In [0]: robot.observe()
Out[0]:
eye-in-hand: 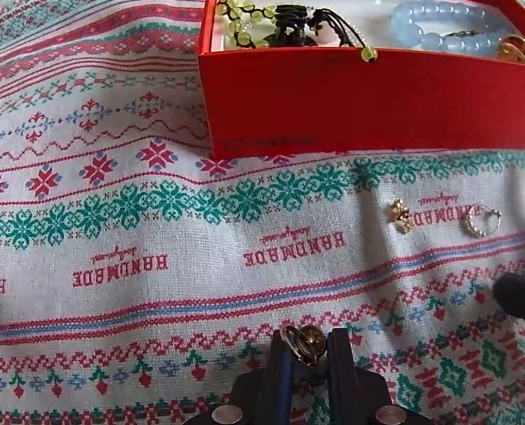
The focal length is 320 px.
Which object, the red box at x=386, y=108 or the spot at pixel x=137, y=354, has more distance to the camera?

Looks like the red box at x=386, y=108.

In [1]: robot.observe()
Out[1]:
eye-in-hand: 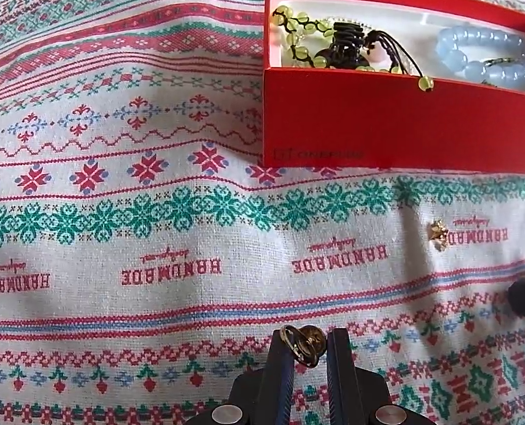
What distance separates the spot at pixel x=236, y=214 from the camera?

159 millimetres or so.

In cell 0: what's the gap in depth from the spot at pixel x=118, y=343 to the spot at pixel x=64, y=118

44 millimetres farther.

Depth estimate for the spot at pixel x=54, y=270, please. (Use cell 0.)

Depth: 138 millimetres.

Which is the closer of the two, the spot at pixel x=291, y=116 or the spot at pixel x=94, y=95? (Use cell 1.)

Looks like the spot at pixel x=291, y=116.

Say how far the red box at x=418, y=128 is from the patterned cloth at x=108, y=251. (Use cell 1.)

Just about 143 millimetres.

